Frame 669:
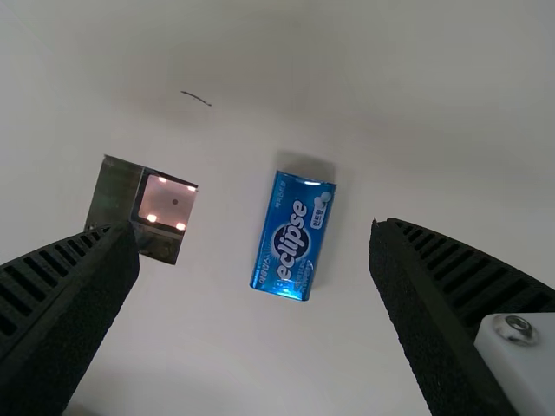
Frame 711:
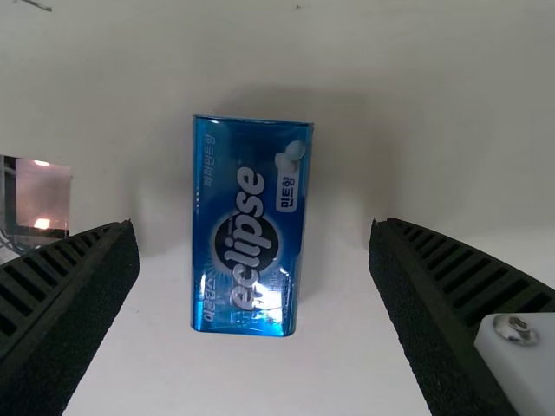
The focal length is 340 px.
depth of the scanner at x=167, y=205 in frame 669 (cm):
23
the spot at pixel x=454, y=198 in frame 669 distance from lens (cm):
22
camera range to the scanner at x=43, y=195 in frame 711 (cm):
13
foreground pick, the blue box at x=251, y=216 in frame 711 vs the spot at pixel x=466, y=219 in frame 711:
blue box at x=251, y=216 in frame 711
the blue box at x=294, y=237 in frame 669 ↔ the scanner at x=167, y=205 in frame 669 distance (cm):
9
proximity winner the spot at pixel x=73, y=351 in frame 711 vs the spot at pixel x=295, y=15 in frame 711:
spot at pixel x=73, y=351 in frame 711
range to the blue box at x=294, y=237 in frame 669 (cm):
21
